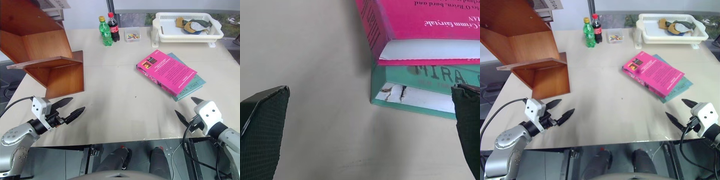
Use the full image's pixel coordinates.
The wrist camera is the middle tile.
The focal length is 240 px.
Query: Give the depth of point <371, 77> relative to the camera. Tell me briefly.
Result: The z-distance from the camera to point <371, 77> is 18.7 cm.
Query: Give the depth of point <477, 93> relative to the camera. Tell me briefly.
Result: The z-distance from the camera to point <477, 93> is 8.4 cm.
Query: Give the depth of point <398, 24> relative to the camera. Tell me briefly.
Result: The z-distance from the camera to point <398, 24> is 14.7 cm.
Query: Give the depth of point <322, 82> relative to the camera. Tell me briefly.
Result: The z-distance from the camera to point <322, 82> is 17.4 cm.
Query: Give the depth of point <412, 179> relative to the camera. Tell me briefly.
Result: The z-distance from the camera to point <412, 179> is 15.3 cm.
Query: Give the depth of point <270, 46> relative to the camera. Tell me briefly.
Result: The z-distance from the camera to point <270, 46> is 17.7 cm.
